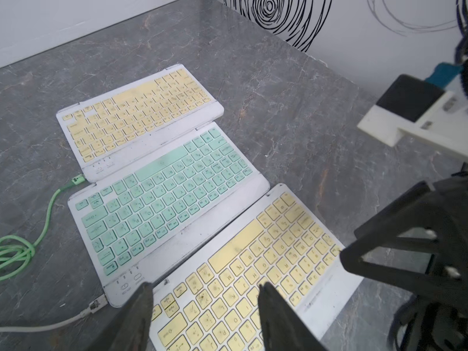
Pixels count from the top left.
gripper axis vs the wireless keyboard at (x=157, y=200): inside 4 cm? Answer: No.
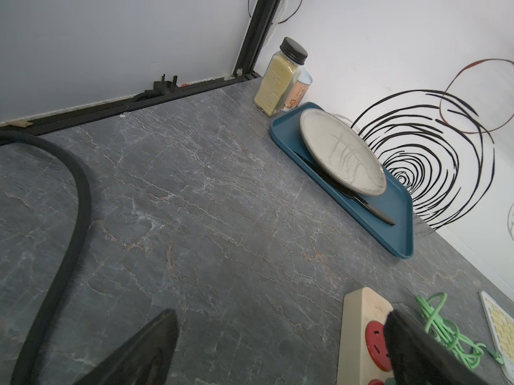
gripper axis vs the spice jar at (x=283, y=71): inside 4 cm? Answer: No.
